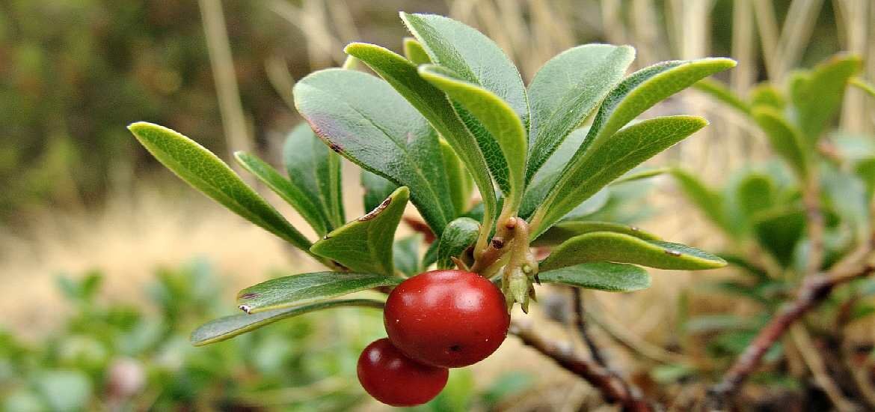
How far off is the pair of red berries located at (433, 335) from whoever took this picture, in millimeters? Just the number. 66
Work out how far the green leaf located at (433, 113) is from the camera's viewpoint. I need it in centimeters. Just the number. 6.7
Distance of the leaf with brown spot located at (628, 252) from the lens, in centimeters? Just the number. 6.5
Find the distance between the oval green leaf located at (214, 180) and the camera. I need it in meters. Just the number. 0.072
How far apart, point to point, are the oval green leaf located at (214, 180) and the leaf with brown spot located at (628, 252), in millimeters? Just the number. 31
